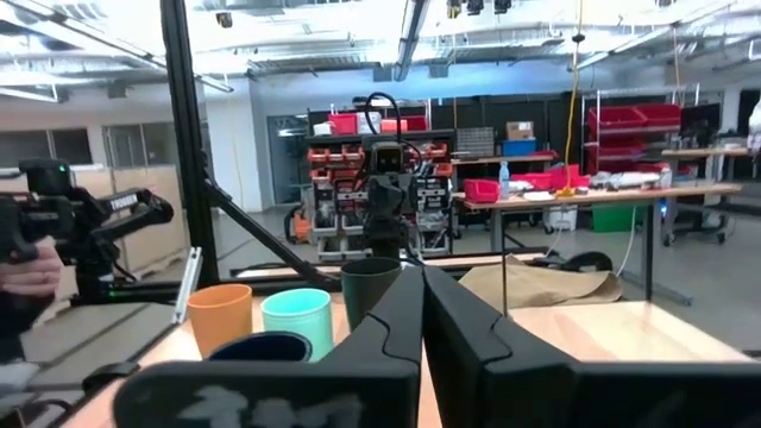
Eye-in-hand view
Operator: Is 'go right' good advice for getting the gripper to the dark cup at (270, 345), judging by the camera view?
Robot: no
Operator: Which border of the image, right or left, is farther from the orange cup at (226, 328)?
Robot: right
Operator: Which way does the orange cup at (226, 328) travel if it's shoved inward, toward the photo's middle, left or right?
Robot: right
